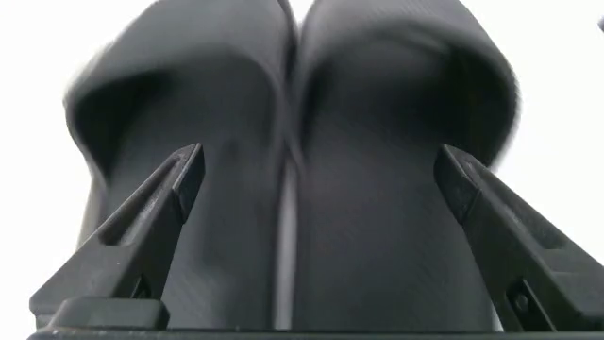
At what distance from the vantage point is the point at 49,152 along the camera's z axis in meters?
0.215

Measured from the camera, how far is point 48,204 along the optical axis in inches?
7.97

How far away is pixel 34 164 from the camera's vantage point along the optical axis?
8.38 inches

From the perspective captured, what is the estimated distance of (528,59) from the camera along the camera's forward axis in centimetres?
23.6

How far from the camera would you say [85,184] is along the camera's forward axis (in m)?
0.207

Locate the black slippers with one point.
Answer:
[378,142]

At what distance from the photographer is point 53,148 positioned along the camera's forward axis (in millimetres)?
216

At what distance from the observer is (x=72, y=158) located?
8.47 inches
